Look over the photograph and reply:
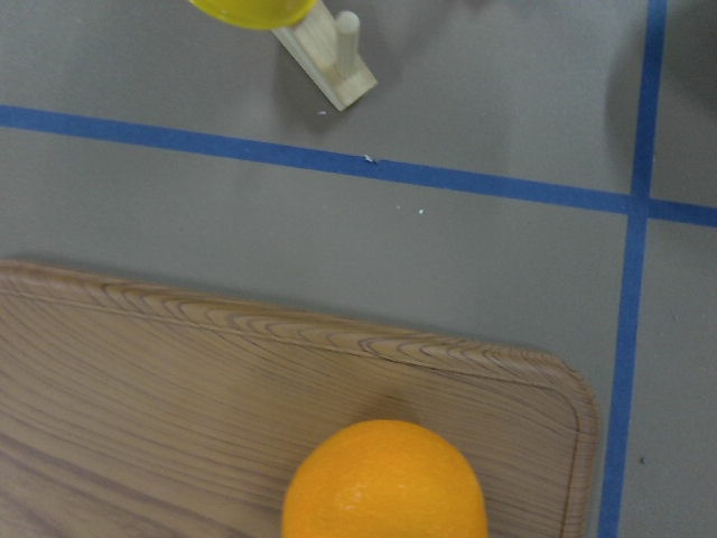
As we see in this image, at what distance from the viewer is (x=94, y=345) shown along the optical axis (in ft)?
0.691

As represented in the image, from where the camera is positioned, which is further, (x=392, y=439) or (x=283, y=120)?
(x=283, y=120)

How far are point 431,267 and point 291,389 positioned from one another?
8.2 cm

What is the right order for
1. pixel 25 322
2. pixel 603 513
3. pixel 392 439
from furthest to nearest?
1. pixel 603 513
2. pixel 25 322
3. pixel 392 439

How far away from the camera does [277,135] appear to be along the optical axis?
0.769 feet

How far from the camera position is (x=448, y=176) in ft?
0.778

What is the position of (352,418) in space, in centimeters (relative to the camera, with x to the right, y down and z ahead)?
(-0.3, 6.1, 21.5)

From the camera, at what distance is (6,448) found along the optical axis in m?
0.207

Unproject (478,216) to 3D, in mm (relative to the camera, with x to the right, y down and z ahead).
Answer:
(55, -25, 237)

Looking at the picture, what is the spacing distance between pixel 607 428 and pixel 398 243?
127mm

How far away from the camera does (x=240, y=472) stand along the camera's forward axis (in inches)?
8.32

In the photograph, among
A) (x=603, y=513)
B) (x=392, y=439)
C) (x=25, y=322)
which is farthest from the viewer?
(x=603, y=513)

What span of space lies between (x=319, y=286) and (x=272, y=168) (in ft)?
0.187

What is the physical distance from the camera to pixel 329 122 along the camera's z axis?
23.6 cm

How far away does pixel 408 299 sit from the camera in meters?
0.234

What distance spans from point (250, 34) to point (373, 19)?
0.186ft

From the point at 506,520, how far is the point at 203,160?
20.2cm

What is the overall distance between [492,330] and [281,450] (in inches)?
4.15

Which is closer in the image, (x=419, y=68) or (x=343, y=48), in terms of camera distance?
(x=343, y=48)

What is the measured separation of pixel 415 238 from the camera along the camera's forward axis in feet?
0.772

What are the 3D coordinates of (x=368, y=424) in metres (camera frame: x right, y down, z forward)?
(0.004, 0.059, 0.201)

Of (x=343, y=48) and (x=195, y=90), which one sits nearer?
(x=343, y=48)

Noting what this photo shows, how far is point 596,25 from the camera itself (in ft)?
0.804
